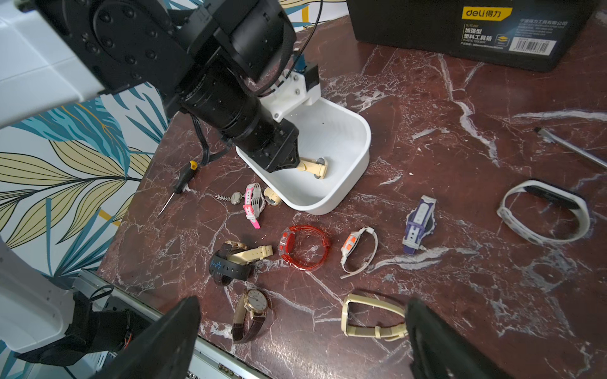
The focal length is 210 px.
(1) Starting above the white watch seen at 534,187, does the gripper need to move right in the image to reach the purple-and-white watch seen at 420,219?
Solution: no
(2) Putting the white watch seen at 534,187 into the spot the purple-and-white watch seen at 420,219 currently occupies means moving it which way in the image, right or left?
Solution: left
